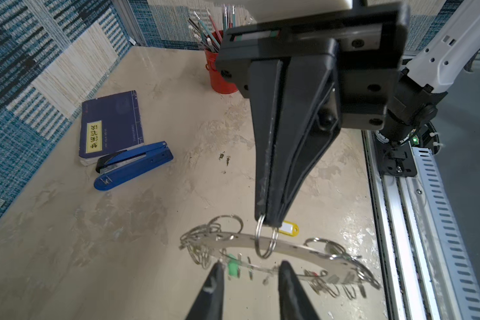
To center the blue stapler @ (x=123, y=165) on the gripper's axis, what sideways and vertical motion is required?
Move the gripper 25.8 cm left and 15.0 cm down.
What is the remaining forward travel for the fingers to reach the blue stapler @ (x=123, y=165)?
33.1 cm ahead.
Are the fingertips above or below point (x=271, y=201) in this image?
The fingertips appear below point (x=271, y=201) in the image.
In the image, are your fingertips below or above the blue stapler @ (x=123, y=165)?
In the image, the fingertips are below the blue stapler @ (x=123, y=165).
